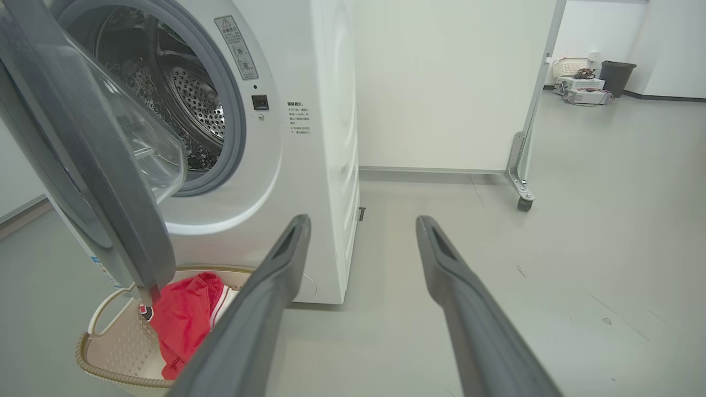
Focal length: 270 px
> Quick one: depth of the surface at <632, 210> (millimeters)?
881 mm
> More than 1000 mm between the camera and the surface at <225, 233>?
no
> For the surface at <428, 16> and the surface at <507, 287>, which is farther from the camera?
the surface at <428, 16>
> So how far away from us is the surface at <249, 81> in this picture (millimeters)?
365 mm
